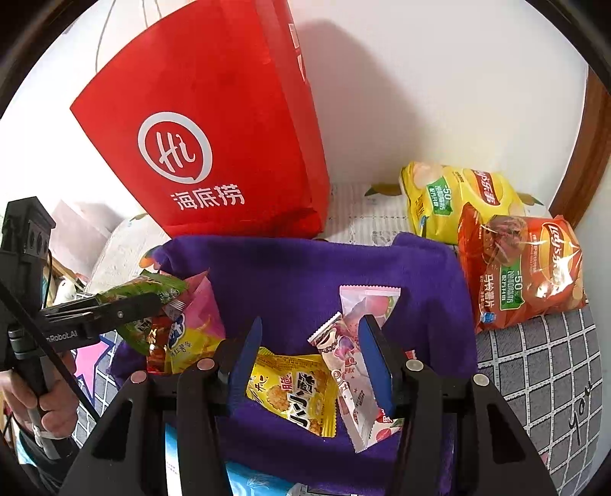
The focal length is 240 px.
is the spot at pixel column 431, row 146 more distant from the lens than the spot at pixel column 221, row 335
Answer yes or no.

Yes.

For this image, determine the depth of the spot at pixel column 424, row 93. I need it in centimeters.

20.6 cm.

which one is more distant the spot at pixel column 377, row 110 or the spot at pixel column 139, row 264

The spot at pixel column 139, row 264.

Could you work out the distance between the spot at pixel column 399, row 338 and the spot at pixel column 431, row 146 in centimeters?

25.3 cm.

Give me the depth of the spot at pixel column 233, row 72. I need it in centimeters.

11.6 cm.

